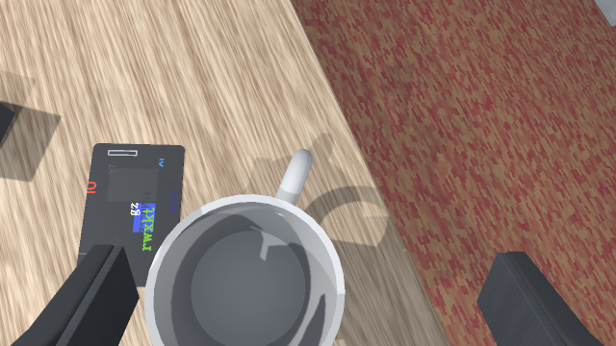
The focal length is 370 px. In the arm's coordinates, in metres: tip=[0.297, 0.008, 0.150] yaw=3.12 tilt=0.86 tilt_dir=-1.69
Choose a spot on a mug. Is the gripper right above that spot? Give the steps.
Mug: pixel (247, 274)
Spot straight below the gripper: (280, 278)
Gap right in the image ≈ -0.019 m
Gap up in the image ≈ 0.002 m
Image right, in the arm's axes = (cos(yaw), sin(yaw)) = (cos(3.12), sin(3.12)) = (-1.000, 0.022)
Image up, in the arm's axes = (-sin(yaw), cos(yaw)) = (-0.022, -1.000)
Move = gap right × image right + gap up × image up = -0.019 × (-1.000, 0.022) + 0.002 × (-0.022, -1.000) = (0.019, -0.002) m
New position = tip + move = (0.297, 0.008) + (0.019, -0.002) = (0.316, 0.006) m
Length of the move = √(0.019² + (-0.002)²) = 0.019 m
Lined up (within 0.02 m)? 0.019 < 0.02, so yes
